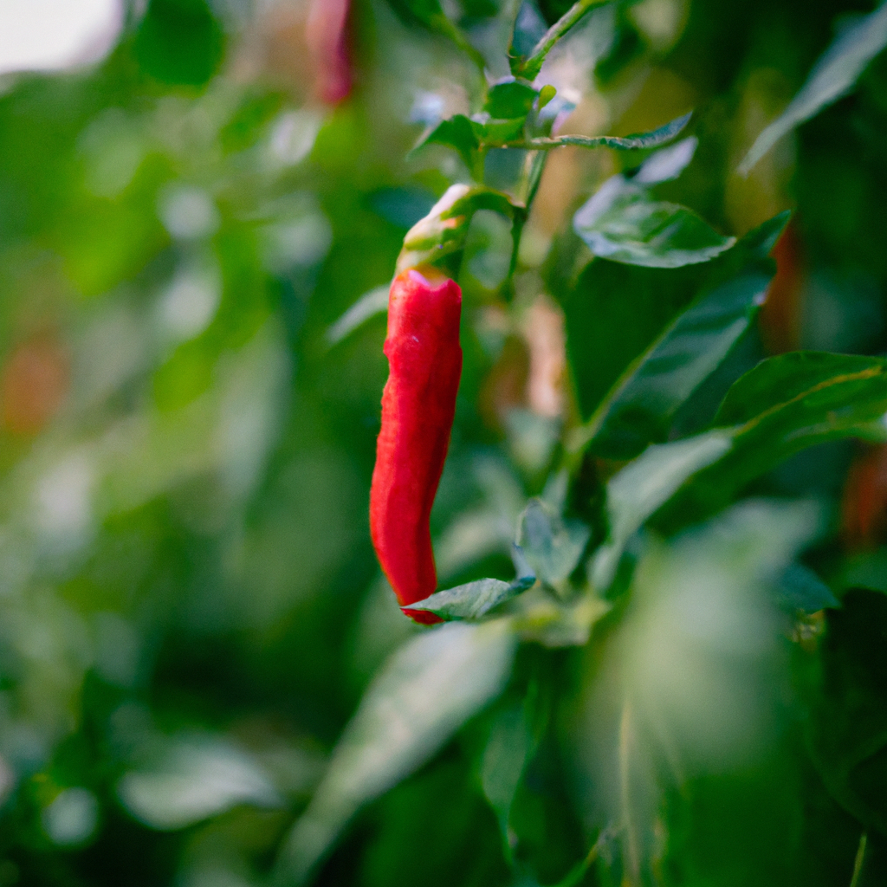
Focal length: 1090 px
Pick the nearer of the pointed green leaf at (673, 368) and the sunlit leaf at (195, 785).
pointed green leaf
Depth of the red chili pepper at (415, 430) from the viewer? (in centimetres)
22.3
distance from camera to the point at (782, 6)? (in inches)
12.7
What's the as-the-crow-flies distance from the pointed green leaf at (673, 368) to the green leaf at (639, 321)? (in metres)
0.016
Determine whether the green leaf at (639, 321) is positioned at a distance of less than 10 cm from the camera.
Nope.
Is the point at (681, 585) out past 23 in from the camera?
Nope.
